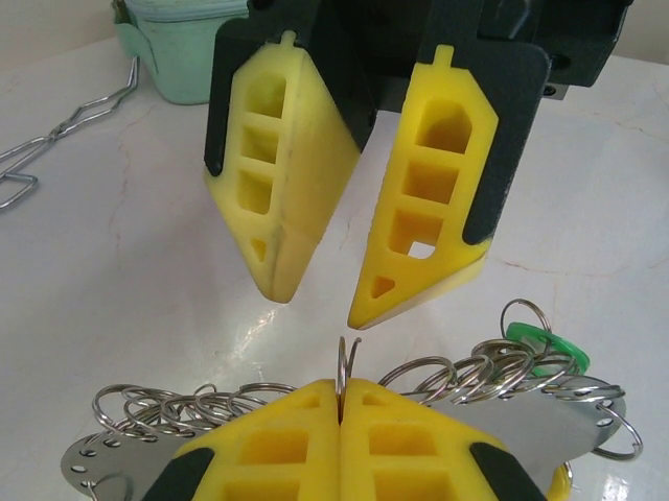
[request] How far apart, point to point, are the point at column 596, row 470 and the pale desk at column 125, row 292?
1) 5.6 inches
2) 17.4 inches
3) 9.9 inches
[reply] 3) 9.9 inches
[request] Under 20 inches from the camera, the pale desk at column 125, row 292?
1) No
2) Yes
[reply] 2) Yes
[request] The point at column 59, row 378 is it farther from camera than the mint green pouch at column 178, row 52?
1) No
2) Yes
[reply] 1) No
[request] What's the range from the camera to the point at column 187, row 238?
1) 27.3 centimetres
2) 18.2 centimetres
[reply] 1) 27.3 centimetres
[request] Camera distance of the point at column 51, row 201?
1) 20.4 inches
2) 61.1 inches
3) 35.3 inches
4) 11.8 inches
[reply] 4) 11.8 inches
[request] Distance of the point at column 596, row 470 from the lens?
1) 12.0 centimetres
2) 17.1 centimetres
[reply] 2) 17.1 centimetres
